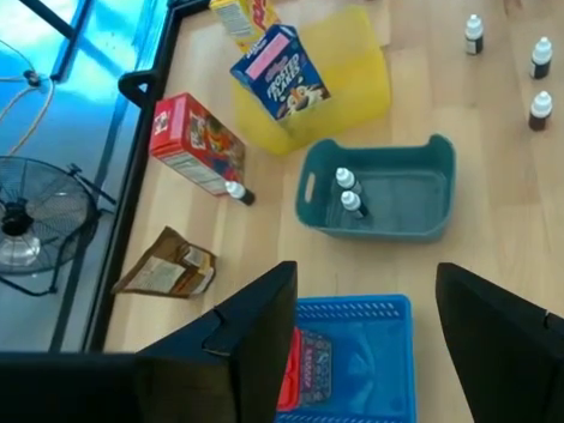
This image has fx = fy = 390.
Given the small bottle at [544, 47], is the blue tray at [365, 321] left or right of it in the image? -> left
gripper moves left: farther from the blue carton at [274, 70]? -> no
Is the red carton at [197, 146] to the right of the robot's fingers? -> no
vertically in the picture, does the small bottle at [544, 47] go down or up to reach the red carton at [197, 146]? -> down
